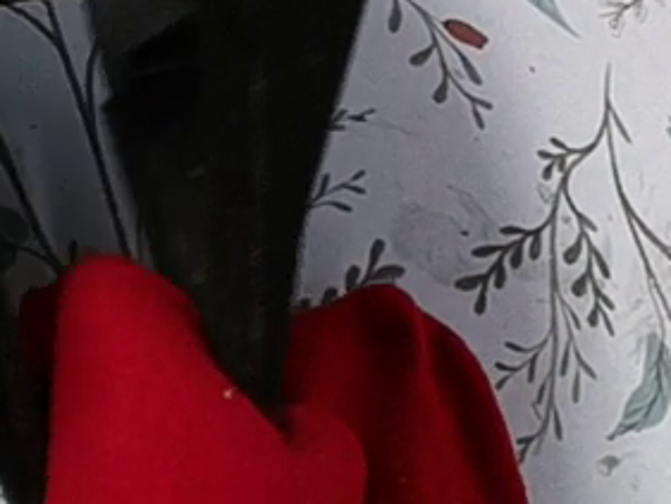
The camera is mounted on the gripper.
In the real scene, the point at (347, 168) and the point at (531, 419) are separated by 60 millimeters, point to point.
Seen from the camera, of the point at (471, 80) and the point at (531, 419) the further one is the point at (471, 80).
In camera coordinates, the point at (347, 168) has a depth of 162 millimeters.
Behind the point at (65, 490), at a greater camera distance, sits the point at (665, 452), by 62 millimeters.
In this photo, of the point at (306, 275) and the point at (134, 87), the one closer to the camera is the point at (134, 87).
